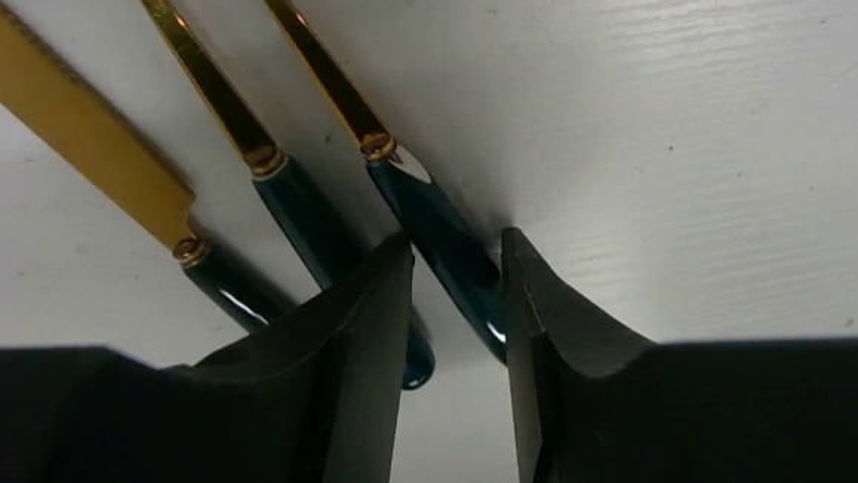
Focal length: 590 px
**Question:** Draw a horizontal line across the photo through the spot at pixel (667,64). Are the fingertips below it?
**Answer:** Yes.

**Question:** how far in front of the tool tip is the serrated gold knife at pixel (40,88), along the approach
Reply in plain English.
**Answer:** Along the gripper's pointing direction, the serrated gold knife lies ahead of the fingertips by 0.6 cm.

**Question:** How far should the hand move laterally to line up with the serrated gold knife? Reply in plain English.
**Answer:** The arm's lateral step to align the jaws with the serrated gold knife is 8.3 cm left.

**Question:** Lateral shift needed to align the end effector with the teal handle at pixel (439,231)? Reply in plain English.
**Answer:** Measured left/right from the fingertips, the teal handle at pixel (439,231) sits 0.4 cm left.

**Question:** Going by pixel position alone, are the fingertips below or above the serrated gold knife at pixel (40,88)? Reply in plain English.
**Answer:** The fingertips appear below the serrated gold knife at pixel (40,88) in the frame.

